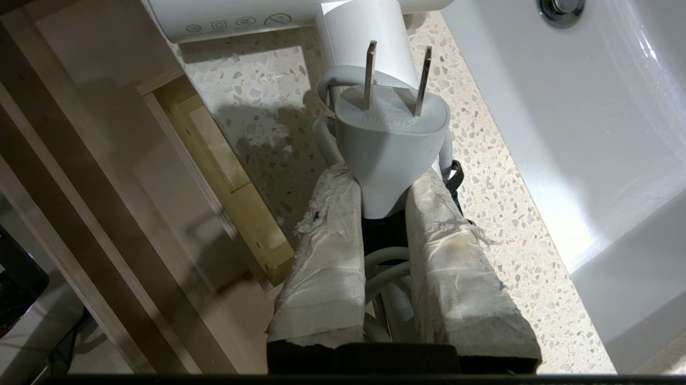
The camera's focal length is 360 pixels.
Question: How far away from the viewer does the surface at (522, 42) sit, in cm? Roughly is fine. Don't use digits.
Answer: Thirty-nine centimetres.

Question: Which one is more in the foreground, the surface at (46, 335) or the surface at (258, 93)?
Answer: The surface at (258, 93).

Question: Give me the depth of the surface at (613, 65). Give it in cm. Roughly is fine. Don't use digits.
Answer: Forty centimetres.

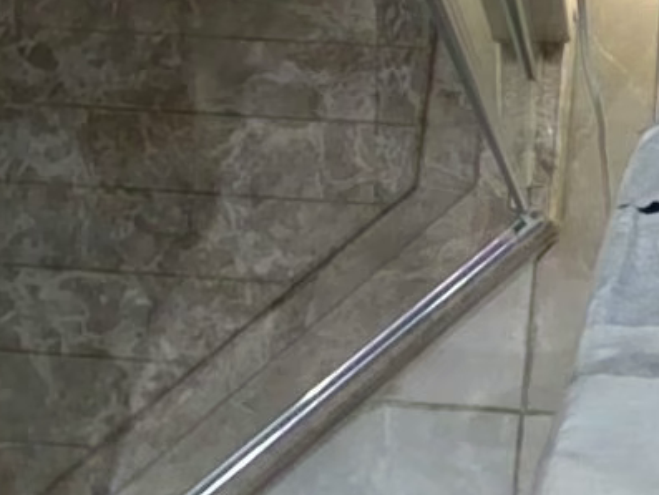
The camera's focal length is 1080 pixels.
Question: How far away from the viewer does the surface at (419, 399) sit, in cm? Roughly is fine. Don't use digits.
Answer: Eighty-seven centimetres.

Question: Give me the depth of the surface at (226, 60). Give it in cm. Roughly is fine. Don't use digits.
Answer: Ninety-four centimetres.

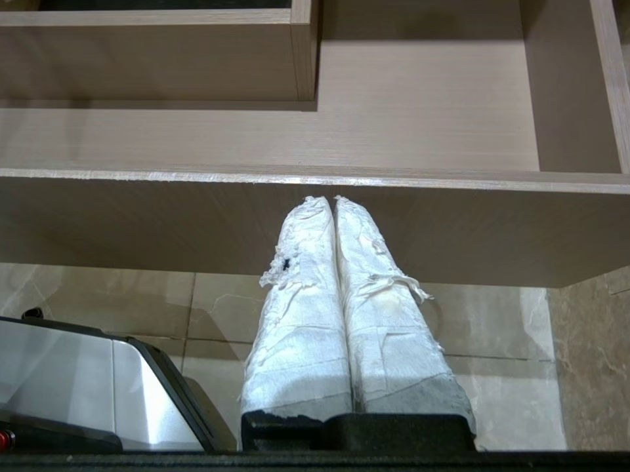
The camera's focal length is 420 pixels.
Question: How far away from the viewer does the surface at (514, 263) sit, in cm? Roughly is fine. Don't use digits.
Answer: Thirty-five centimetres.

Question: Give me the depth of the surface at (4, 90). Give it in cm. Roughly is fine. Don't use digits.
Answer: Forty-eight centimetres.

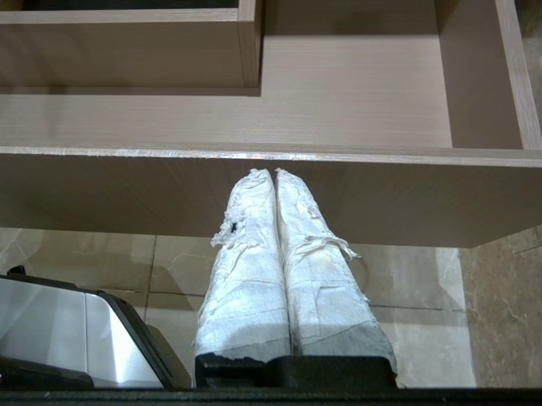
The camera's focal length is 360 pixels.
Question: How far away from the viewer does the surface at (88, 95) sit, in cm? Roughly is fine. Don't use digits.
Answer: Forty-seven centimetres.

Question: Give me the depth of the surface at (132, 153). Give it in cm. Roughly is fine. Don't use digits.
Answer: Twenty-one centimetres.

